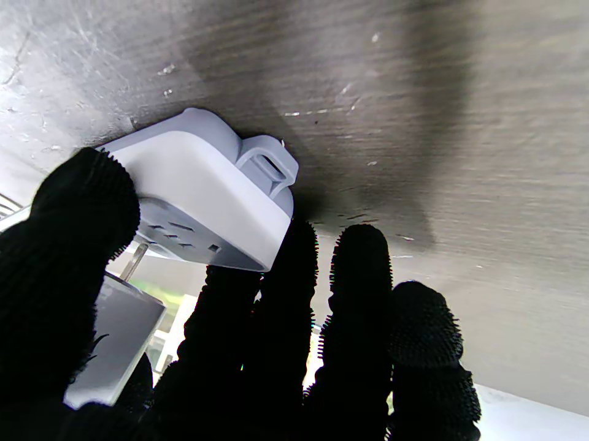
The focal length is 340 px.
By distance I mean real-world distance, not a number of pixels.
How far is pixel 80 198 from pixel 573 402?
1.319 feet

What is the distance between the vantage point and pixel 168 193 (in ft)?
0.27

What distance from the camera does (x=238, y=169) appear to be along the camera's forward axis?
0.09 meters

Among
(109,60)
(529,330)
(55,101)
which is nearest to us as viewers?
(109,60)

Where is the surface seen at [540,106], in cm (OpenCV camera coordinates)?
(4.0, -1.9, 6.0)

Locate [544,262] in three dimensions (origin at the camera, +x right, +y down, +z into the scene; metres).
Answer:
(0.072, 0.012, 0.105)

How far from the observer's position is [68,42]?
7.8 centimetres

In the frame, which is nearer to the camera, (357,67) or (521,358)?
(357,67)

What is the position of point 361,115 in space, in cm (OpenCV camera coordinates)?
(1.4, -2.2, 7.3)

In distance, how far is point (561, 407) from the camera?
0.35 m

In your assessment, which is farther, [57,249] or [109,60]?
[109,60]

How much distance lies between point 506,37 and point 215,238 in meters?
0.07

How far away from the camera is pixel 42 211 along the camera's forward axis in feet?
0.20

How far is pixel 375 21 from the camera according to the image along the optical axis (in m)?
0.05

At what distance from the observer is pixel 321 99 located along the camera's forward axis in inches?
2.85

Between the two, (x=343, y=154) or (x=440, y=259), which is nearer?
(x=343, y=154)

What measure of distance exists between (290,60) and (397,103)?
0.02 m

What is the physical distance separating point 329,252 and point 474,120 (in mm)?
96

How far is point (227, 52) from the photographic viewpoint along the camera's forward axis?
68mm

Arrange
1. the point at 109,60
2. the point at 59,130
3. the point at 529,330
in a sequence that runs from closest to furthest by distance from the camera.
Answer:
the point at 109,60, the point at 59,130, the point at 529,330

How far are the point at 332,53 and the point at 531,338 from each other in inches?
7.15

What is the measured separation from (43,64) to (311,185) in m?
0.09

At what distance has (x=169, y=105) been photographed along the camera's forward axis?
0.09 meters
